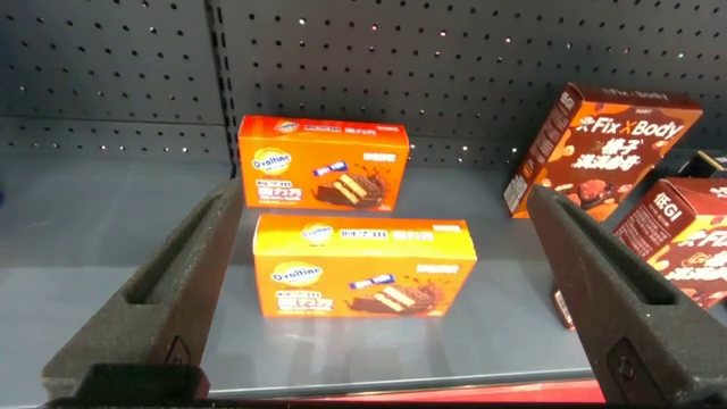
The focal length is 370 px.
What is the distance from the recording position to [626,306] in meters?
0.08

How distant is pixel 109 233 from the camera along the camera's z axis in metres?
0.40

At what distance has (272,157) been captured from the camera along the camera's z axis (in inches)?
15.53

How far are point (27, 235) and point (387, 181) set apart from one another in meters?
0.38

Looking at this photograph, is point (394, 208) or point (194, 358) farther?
point (394, 208)

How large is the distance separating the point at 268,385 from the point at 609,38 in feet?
1.66

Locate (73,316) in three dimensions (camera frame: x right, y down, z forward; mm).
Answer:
(-258, 100, 333)

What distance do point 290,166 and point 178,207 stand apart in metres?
0.14

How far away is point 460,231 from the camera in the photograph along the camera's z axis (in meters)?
0.31

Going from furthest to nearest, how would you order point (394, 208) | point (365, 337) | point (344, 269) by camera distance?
point (394, 208) → point (365, 337) → point (344, 269)

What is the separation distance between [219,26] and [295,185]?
0.18m

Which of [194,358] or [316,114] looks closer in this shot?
[194,358]

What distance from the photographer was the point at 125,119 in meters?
0.43

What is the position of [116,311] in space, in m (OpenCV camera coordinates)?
(-0.045, 0.020, 0.068)

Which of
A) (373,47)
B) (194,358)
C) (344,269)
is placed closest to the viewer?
(194,358)

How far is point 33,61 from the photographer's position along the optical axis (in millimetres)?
379

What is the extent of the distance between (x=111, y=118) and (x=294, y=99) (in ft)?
0.70

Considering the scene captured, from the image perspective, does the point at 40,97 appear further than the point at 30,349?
Yes

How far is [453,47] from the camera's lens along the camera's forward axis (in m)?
0.41

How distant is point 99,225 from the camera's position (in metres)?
0.40

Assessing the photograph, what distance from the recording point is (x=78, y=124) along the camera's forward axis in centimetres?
43.2

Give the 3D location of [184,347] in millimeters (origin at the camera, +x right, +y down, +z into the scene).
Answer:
(-36, 29, 76)

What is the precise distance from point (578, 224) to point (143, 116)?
1.534ft
